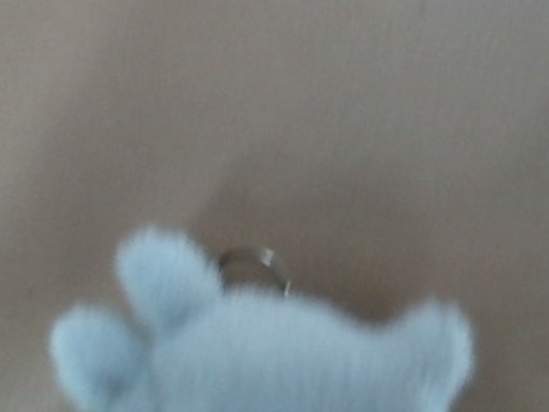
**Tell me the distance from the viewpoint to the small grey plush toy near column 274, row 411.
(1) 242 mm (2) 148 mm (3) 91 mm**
2

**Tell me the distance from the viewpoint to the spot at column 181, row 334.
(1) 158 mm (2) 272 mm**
1

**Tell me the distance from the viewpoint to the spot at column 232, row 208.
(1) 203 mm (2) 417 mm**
1

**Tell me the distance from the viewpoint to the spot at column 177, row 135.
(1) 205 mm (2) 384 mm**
1

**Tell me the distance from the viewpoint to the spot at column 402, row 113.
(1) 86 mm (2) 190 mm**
2

